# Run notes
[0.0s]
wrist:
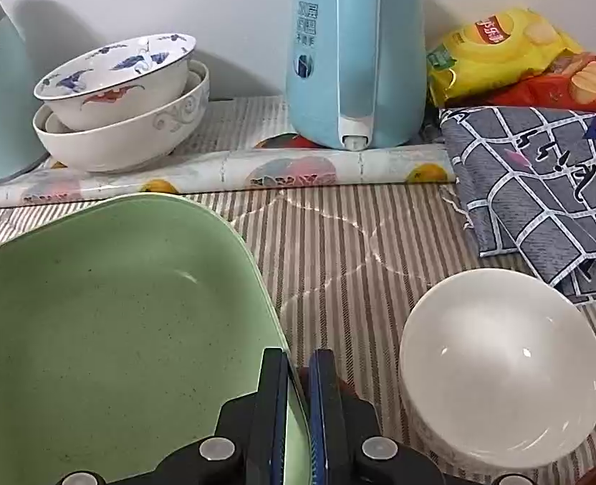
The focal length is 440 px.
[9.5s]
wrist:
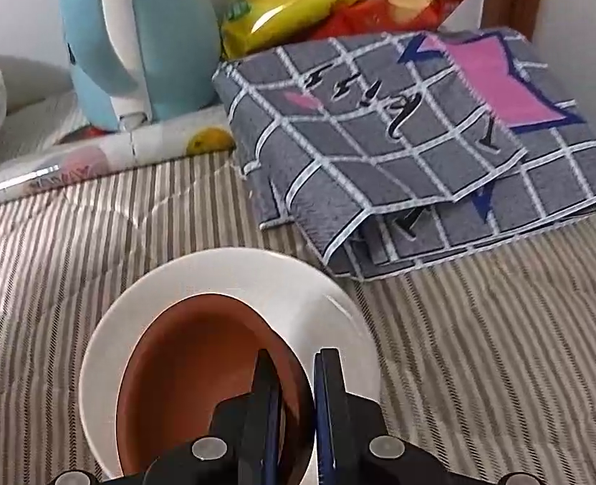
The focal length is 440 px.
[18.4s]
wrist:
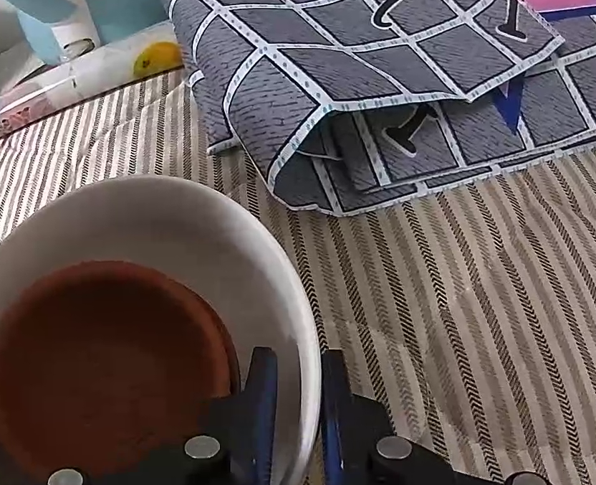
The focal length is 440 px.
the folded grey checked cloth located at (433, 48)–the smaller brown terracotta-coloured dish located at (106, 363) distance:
19 cm
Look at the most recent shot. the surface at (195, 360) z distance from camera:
12 cm
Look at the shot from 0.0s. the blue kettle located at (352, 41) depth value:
30 cm
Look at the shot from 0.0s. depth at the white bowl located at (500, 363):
25 cm
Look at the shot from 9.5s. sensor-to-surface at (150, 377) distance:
13 cm
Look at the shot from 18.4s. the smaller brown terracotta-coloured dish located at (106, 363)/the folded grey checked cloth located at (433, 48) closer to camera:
The smaller brown terracotta-coloured dish
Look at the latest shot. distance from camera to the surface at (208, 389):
11 cm
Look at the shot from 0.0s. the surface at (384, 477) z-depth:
7 cm
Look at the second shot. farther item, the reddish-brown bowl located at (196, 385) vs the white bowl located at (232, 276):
The white bowl
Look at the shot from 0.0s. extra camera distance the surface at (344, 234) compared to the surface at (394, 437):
12 cm
